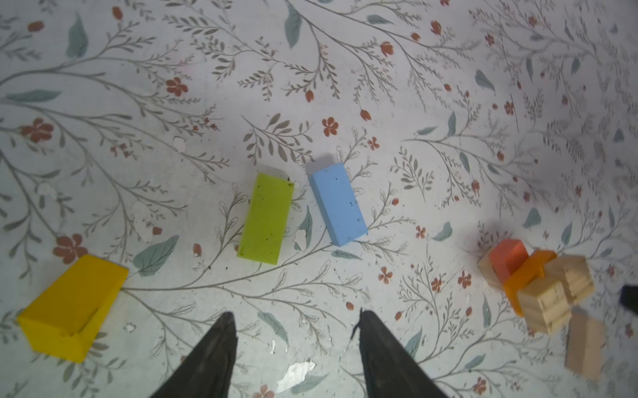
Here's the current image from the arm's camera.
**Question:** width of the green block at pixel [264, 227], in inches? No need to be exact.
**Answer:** about 1 inch

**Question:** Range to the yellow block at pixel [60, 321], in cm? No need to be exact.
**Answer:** about 12 centimetres

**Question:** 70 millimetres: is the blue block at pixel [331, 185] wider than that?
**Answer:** no

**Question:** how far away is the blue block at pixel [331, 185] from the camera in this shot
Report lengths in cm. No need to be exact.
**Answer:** about 18 centimetres

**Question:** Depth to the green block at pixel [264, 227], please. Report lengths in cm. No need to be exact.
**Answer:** about 17 centimetres

